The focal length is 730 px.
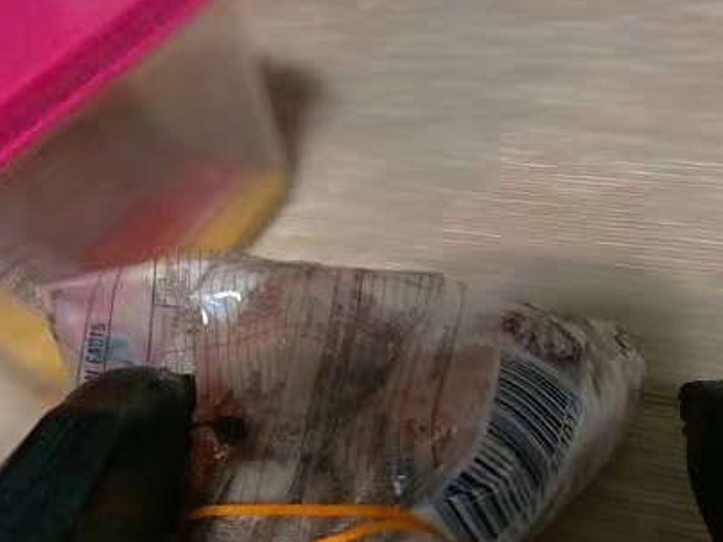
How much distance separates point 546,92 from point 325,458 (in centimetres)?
13.5

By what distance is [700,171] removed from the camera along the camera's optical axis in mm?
168

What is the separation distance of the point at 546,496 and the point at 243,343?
0.05 meters

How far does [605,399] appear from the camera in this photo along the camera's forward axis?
0.10m

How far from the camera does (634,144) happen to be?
0.581ft

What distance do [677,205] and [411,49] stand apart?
96 millimetres

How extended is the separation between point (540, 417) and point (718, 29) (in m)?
0.15

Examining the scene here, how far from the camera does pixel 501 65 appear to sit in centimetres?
20.8

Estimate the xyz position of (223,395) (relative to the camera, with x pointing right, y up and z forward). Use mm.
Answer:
(-20, -18, 106)

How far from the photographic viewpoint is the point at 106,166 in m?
0.14

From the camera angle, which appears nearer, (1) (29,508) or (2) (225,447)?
(1) (29,508)

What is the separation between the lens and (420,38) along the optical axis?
22.4cm

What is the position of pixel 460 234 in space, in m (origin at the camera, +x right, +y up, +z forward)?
(0.023, 0.008, 0.166)

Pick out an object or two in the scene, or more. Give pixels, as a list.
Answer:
- clear food packet [348,442]

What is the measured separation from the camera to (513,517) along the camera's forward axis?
0.09 meters

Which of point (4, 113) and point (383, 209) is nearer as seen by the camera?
point (4, 113)

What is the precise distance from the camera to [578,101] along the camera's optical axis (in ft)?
0.63

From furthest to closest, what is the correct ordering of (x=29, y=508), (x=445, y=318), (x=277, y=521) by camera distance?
(x=445, y=318) → (x=277, y=521) → (x=29, y=508)
